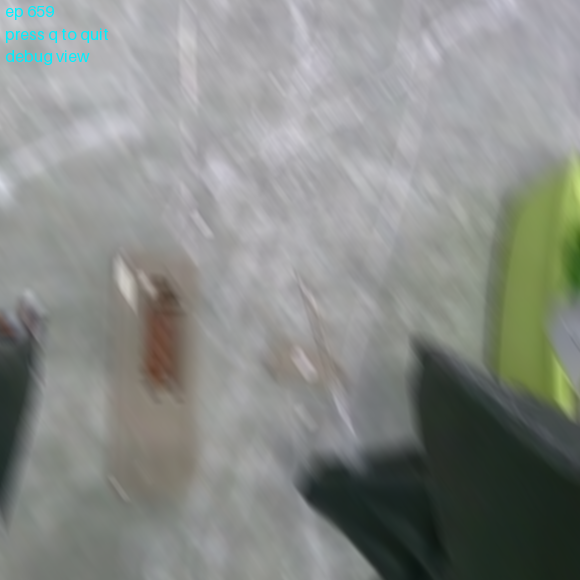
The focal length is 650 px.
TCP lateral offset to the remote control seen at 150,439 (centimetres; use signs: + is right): -4.7
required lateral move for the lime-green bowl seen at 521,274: right
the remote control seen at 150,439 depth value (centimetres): 34.1
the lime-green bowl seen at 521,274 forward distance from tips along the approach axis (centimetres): 25.0
